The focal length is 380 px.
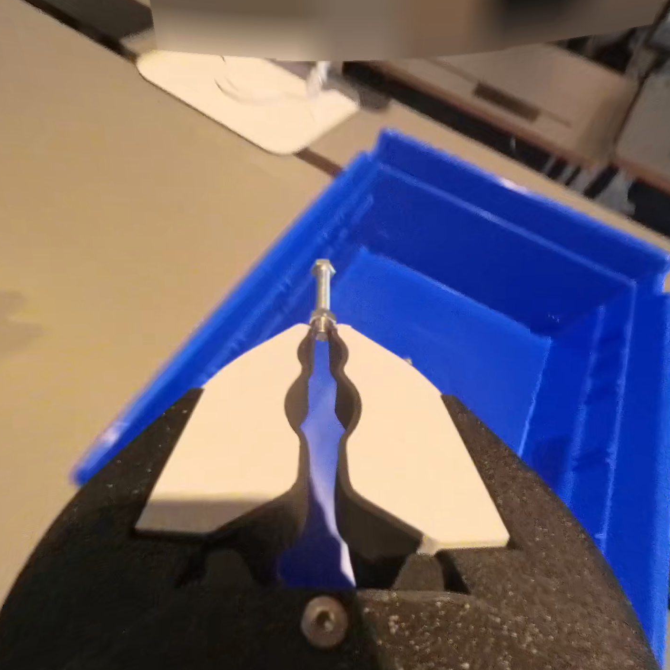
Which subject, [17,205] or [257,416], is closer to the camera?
[257,416]

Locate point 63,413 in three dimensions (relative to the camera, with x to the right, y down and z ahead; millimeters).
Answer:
(-177, 50, 239)

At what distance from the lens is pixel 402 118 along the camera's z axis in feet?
1.580

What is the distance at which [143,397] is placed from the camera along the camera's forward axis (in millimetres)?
151

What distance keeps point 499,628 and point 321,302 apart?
0.122 meters

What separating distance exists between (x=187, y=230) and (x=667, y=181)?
62.32 inches

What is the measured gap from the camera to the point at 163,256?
31.7cm

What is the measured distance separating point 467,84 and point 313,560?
175.9 centimetres

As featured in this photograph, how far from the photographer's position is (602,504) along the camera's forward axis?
0.620ft

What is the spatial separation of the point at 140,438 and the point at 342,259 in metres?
0.257

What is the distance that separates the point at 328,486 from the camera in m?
0.242

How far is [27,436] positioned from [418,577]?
0.880 feet

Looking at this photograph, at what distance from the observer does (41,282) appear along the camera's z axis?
0.286 meters

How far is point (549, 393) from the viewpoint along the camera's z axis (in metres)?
0.287

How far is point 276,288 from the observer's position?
21.9cm

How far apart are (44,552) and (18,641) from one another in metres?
0.012

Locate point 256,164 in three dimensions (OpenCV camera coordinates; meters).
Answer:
(-0.081, -0.173, 0.396)

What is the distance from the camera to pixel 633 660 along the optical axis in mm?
48

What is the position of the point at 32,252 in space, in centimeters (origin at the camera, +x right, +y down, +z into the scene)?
(-24.1, -6.5, 29.8)

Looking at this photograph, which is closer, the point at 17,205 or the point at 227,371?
the point at 227,371
